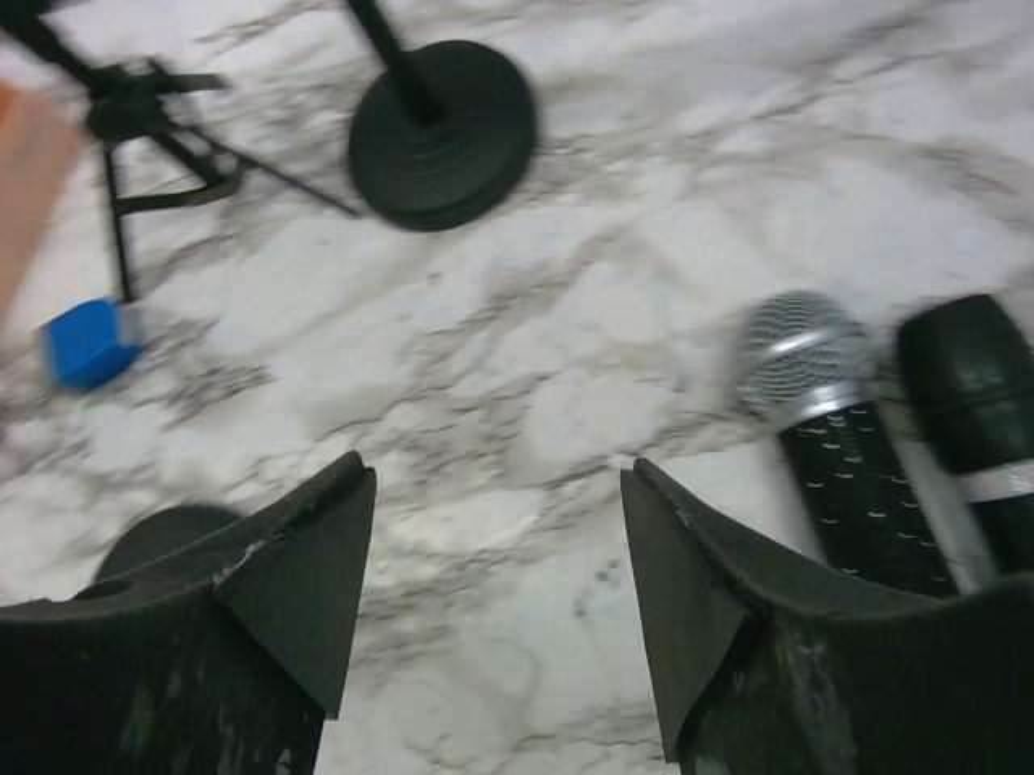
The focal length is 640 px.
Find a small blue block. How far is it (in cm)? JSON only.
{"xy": [91, 343], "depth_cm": 35.4}
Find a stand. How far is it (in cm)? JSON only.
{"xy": [443, 136], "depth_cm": 33.0}
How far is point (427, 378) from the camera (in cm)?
31.7
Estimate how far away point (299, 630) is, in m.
0.101
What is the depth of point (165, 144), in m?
0.328
